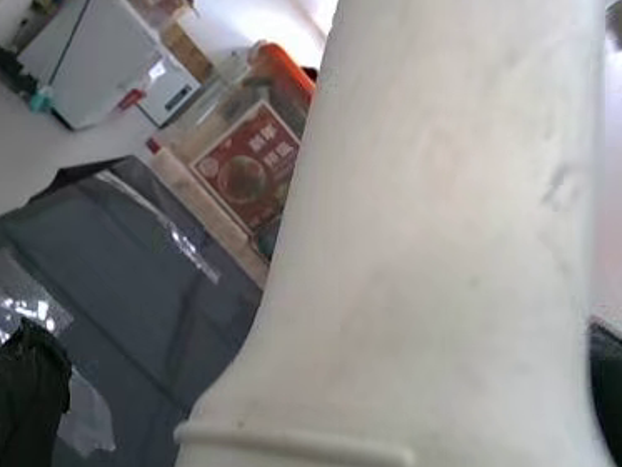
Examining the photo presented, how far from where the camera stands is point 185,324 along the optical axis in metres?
0.529

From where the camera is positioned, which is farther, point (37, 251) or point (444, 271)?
point (37, 251)

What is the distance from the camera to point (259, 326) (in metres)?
0.082

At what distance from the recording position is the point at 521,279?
0.245 ft

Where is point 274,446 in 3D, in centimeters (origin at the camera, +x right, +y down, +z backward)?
(-0.4, 2.2, -6.9)

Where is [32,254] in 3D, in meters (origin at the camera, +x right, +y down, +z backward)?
(-0.179, 0.013, -0.425)

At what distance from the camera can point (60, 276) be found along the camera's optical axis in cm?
42.9

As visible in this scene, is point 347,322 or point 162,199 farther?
point 162,199

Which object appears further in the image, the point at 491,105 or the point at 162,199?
the point at 162,199

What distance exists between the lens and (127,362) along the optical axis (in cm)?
39.9

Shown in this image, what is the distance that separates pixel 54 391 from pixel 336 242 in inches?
1.64

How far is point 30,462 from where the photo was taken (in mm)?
74

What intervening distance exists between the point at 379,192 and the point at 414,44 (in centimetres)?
2.0

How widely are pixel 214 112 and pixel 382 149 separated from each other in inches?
38.21

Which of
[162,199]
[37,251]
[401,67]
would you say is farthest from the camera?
[162,199]

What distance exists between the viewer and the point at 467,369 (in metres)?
0.070

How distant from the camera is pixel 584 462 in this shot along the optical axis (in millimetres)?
64

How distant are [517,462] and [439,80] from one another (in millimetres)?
44

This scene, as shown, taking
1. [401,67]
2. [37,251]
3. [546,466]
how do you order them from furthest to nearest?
[37,251], [401,67], [546,466]

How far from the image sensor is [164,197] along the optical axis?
2.566 ft

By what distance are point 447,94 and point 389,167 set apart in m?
0.011

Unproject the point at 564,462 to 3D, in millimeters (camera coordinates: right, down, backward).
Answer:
(23, 21, -63)
